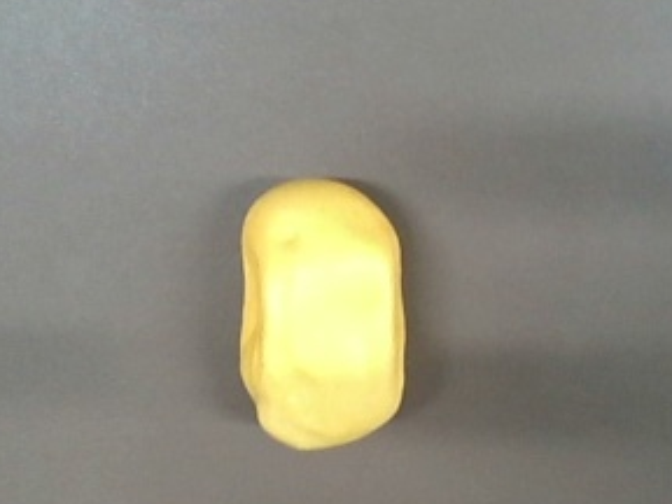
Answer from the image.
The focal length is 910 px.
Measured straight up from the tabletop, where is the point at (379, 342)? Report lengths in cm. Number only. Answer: 4.7
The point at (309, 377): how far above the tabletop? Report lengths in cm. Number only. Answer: 5.1
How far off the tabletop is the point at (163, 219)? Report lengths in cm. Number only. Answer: 0.0
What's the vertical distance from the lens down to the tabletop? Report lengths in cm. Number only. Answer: 32.8
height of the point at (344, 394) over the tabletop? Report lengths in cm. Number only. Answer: 5.0
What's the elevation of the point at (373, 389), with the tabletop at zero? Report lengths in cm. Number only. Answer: 4.9
